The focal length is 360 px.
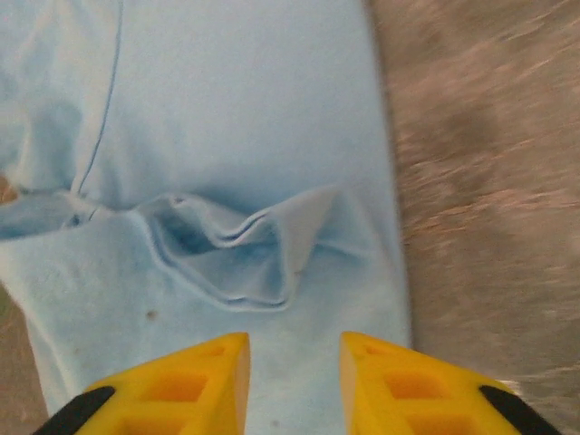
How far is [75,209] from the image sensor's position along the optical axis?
167mm

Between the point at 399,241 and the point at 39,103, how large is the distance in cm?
18.6

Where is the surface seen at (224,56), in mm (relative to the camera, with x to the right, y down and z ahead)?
(-28, -63, 140)

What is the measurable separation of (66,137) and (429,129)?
168 mm

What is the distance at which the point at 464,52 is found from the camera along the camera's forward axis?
11.0 centimetres

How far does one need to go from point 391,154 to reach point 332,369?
0.09 meters

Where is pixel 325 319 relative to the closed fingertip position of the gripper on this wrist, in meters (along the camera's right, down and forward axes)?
(0.012, 0.006, 0.045)

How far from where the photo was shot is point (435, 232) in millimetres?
124

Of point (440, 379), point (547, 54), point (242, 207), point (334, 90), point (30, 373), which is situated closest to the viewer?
point (440, 379)

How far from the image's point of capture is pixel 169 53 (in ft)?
0.49

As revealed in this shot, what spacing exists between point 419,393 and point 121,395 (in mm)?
57

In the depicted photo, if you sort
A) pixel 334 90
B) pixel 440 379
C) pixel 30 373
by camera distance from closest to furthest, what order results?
pixel 440 379 → pixel 334 90 → pixel 30 373

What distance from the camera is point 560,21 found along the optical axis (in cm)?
10.0

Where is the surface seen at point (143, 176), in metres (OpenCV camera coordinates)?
(-0.070, -0.018, 0.164)

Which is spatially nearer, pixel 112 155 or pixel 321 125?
pixel 321 125

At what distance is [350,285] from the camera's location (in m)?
0.13

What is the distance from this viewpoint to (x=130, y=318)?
14.7 cm

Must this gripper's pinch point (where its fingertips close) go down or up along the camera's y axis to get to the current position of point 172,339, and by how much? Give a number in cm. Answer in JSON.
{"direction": "down", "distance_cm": 2.0}

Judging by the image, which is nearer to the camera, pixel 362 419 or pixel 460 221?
pixel 362 419

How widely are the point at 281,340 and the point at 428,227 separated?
0.238 ft

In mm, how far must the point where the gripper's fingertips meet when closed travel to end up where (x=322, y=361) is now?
56

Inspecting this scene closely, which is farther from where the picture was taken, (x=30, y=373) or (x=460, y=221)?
(x=30, y=373)

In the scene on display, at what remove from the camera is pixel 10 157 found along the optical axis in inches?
7.07

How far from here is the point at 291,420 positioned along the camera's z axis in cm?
15.5

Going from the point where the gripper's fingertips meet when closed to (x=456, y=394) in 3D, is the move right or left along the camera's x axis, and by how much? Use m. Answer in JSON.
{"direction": "right", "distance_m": 0.028}

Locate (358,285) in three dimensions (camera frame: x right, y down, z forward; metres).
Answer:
(0.024, 0.027, 0.134)

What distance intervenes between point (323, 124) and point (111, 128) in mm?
105
